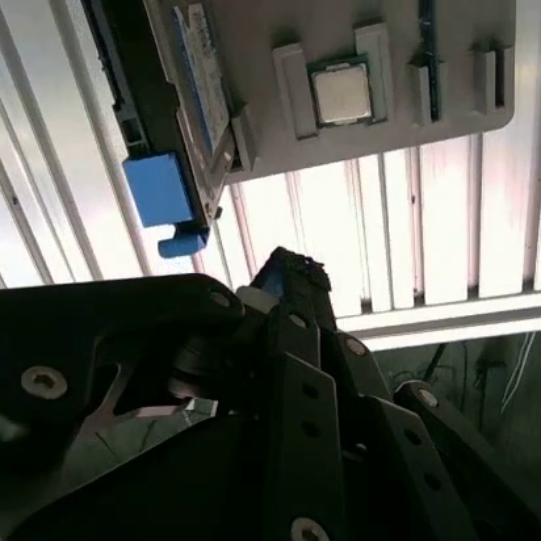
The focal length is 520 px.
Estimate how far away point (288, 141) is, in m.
0.330
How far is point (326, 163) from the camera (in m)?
0.338
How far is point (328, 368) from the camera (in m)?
0.122
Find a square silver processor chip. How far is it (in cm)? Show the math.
Position in the image: (343, 91)
Endpoints: (338, 65), (346, 124)
Size in pixels = sqrt((346 - 338)^2 + (124 - 65)^2) = 60 px
Physical size ≈ 3.3 cm
Distance from the camera = focal length * physical size / size in pixels = 520 * 3.3 / 60 = 28.6 cm
